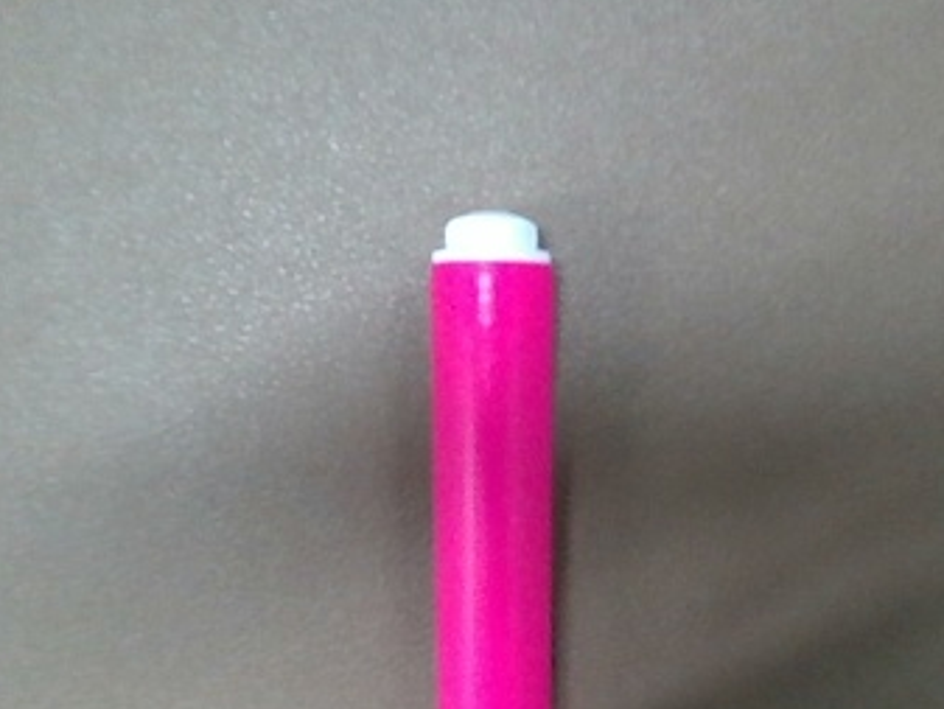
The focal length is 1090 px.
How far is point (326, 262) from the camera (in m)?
0.136
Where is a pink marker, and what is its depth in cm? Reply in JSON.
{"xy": [491, 270], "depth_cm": 12.2}
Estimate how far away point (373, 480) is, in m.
0.140
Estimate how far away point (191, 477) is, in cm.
13.9
